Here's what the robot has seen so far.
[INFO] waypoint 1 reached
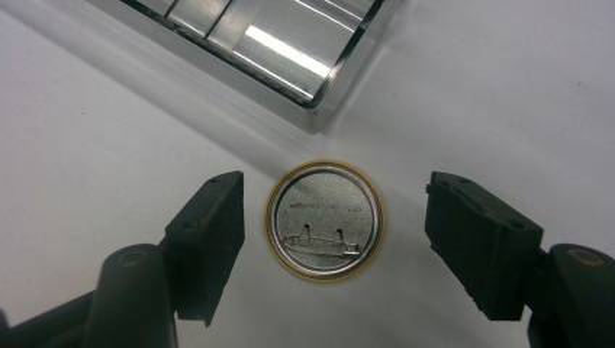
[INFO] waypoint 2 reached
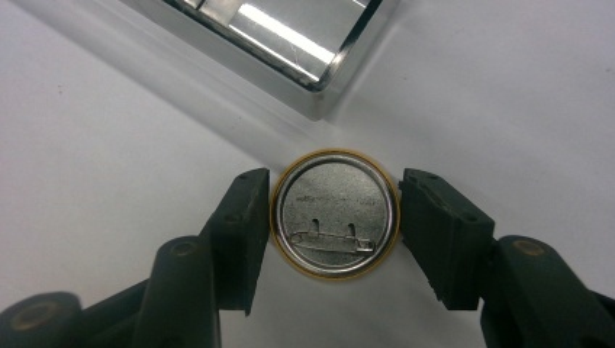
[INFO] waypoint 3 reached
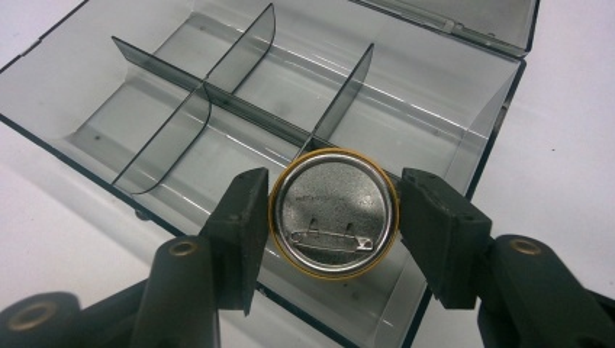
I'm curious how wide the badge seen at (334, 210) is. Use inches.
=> approx. 1.5 inches
